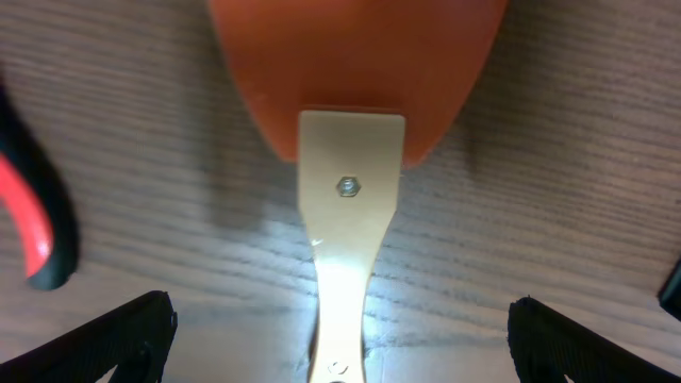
Q1. If the orange-bladed scraper at column 355, row 69 and the pliers at column 34, row 195 were packed into a tray keeping their left-to-right order from the photo, which end would the orange-bladed scraper at column 355, row 69 go in, left or right? Answer in JSON.
A1. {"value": "right"}

Q2. Which way does the pliers at column 34, row 195 travel if it's shoved inward, toward the photo's middle, right or left? Answer in JSON.
A2. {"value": "right"}

